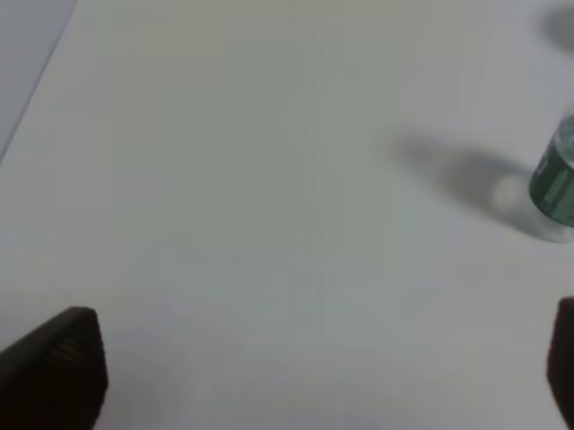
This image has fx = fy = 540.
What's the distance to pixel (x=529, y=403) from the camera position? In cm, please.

36.2cm

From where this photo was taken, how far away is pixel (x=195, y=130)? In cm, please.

51.1cm

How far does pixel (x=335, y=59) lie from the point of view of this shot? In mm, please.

551mm

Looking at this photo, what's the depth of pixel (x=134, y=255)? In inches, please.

17.4in

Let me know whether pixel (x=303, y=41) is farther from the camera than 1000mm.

No

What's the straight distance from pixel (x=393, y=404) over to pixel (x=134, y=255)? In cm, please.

22.8cm

